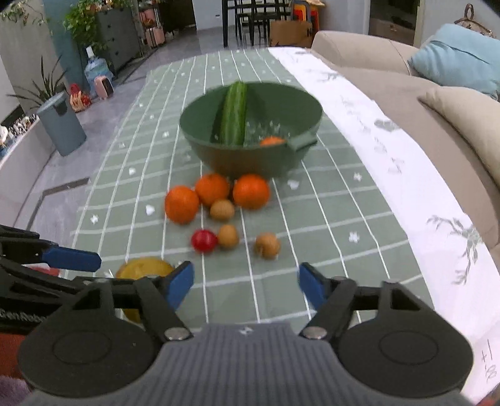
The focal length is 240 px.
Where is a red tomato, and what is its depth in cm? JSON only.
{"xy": [204, 240], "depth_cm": 24.4}
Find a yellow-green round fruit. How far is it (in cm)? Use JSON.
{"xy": [144, 269], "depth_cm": 18.5}
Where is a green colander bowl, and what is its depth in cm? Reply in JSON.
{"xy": [200, 147], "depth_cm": 25.6}
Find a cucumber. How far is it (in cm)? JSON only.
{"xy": [233, 116], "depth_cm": 32.0}
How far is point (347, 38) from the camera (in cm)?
69.4
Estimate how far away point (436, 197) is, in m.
0.272
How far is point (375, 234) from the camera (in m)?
0.249
